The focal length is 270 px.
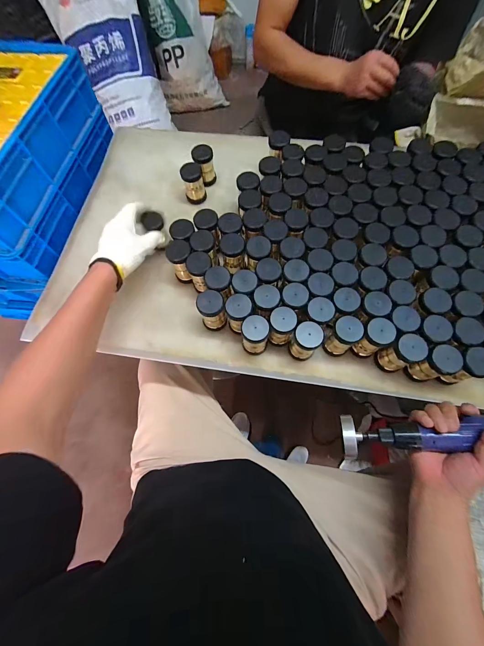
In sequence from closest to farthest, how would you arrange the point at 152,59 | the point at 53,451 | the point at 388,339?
the point at 53,451 → the point at 388,339 → the point at 152,59

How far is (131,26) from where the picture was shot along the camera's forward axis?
1.413m

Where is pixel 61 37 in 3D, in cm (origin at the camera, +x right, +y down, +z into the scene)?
(-92.8, -146.5, 140.3)

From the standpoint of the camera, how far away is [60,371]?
34.1cm

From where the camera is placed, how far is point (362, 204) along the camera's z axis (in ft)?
1.648

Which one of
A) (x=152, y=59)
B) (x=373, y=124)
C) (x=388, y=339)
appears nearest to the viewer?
(x=388, y=339)

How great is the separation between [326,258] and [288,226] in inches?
3.70

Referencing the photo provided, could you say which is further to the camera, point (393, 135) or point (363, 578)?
point (393, 135)

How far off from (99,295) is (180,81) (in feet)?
6.241

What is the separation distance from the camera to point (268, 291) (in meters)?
0.442

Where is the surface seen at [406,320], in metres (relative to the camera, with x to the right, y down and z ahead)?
(0.255, -0.004, 0.424)

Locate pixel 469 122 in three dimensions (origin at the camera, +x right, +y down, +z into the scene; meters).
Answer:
(0.777, -0.685, 0.934)

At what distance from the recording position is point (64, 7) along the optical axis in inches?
52.38

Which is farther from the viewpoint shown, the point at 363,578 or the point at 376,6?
the point at 376,6

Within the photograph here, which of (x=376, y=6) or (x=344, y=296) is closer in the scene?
(x=344, y=296)

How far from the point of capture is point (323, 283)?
1.465ft

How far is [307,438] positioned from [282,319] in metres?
0.854

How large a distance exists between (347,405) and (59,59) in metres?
1.382

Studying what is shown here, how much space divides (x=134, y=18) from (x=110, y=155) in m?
1.397

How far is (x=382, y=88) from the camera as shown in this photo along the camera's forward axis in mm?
614

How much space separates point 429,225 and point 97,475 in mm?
1462

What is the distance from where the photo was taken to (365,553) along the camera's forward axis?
1.590 feet

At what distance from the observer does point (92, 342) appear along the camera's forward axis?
39.0cm
